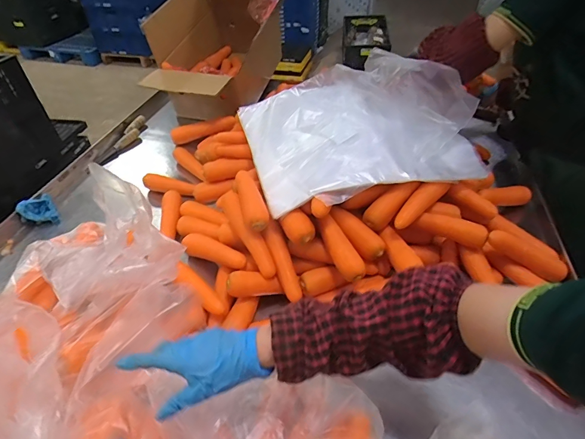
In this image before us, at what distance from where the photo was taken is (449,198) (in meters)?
0.73

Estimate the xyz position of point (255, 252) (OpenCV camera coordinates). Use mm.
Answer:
(-66, 57, 668)

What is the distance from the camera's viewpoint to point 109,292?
58.8cm

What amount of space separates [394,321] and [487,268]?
0.36 meters

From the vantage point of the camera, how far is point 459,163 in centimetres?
74.9

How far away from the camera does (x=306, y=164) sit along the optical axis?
69.7cm

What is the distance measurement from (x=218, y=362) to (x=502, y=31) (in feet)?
2.46

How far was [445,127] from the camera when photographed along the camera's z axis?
0.72 m

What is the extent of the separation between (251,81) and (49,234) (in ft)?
2.62

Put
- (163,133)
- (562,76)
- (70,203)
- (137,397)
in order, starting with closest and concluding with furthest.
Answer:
(137,397)
(562,76)
(70,203)
(163,133)

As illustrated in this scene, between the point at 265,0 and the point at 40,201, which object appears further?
the point at 265,0

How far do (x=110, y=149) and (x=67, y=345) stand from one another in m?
0.68

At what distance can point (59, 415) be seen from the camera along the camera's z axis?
17.28 inches

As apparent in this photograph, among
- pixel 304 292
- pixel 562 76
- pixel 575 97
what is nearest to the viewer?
pixel 304 292

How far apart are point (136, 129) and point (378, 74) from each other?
72.6cm

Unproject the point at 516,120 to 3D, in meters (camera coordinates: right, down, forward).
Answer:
(0.563, -0.250, 0.954)

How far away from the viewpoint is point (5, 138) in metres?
1.54

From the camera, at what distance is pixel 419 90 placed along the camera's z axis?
0.73m

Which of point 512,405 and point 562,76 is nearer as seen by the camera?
point 512,405

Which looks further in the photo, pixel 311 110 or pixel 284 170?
pixel 311 110

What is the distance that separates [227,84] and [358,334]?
0.85m

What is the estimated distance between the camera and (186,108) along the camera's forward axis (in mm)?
1175

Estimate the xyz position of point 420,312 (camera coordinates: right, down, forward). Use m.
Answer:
(0.131, 0.095, 0.387)
